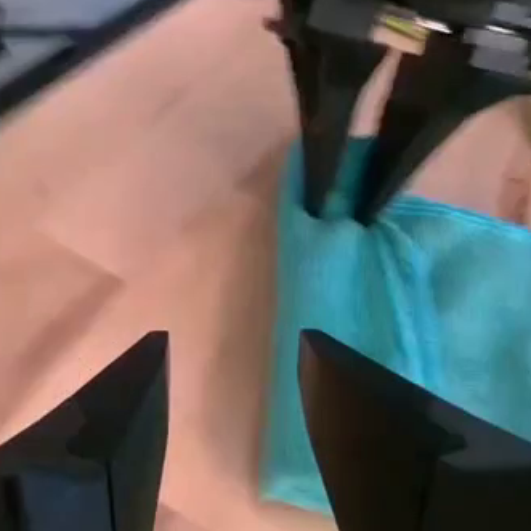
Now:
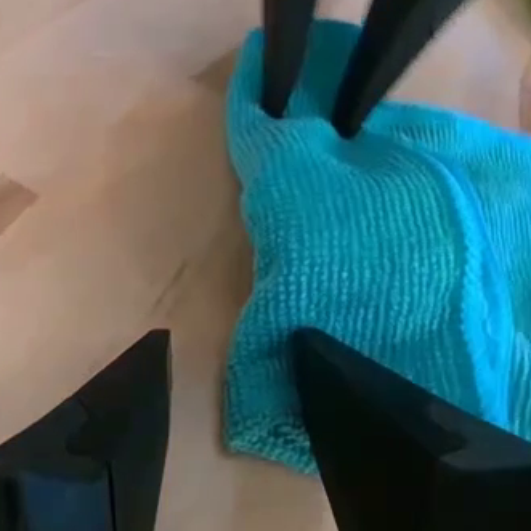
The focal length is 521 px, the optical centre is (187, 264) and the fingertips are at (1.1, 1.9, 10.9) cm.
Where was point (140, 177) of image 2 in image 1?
[200, 267]
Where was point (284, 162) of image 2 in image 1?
[310, 248]
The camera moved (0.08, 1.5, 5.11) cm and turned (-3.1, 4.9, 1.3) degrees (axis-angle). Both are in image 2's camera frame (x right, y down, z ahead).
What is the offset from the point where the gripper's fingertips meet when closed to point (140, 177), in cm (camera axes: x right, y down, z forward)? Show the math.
Same point in image 1: (200, 267)
Lens distortion: small
With the camera's turn undone = (200, 267) rotated by (3.1, -4.9, -1.3) degrees = (155, 239)
Parallax in y = 239 - 177 = 62 px
Pixels from centre = 239 - 264 = -25 px
Depth = (focal length * move down - pixels from centre * move ahead) / parallax = (521 * 1.5 - (-25) * 5.11) / 62 = (781.5 - (-127.75)) / 62 = 909.25 / 62 = 14.7 cm
Right of the camera = (x - centre x) * depth / focal length = (140 - 187) * 14.7 / 521 = -1.3 cm
Down from the camera = (y - centre y) * depth / focal length = (177 - 264) * 14.7 / 521 = -2.5 cm
From the fingertips = (right, down, depth) - fingertips = (-1.3, -2.5, 14.7) - (1.1, 1.9, 10.9) = (-2.4, -4.4, 3.8) cm
Is that point where the fingertips would close? no
